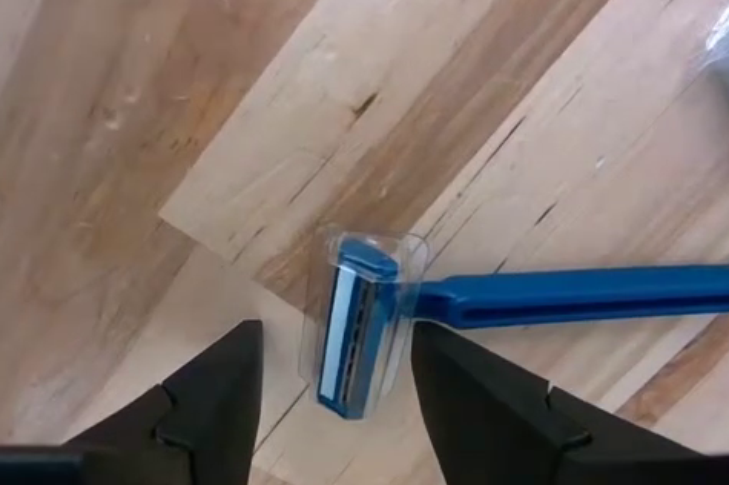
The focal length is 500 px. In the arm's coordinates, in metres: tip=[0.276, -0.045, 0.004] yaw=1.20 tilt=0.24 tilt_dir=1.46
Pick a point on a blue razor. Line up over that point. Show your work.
Blue razor: at (353, 329)
Going straight down, the gripper lands at: (337, 350)
Error right in the image ≈ -0.001 m
Error up in the image ≈ 0.010 m
Image right, in the arm's axes = (cos(yaw), sin(yaw)) = (cos(1.20), sin(1.20)) = (0.362, 0.932)
Image up, in the arm's axes = (-sin(yaw), cos(yaw)) = (-0.932, 0.362)
Move = error right · image right + error up · image up = -0.001 · (0.362, 0.932) + 0.010 · (-0.932, 0.362) = (-0.010, 0.003) m
New position = tip + move = (0.276, -0.045) + (-0.010, 0.003) = (0.266, -0.042) m
Length of the move = √((-0.010)² + 0.003²) = 0.010 m
Lined up already (within 0.02 m)? 0.010 < 0.02, so yes
